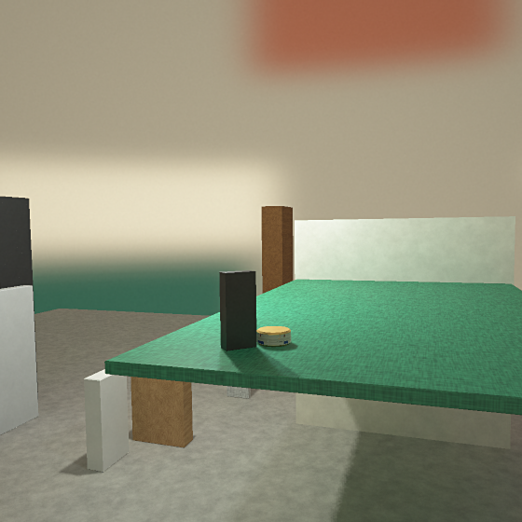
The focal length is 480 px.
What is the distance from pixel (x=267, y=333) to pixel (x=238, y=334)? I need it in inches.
2.9
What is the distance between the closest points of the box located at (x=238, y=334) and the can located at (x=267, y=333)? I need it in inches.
0.4
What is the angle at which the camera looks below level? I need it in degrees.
4
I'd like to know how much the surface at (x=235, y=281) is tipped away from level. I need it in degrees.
90
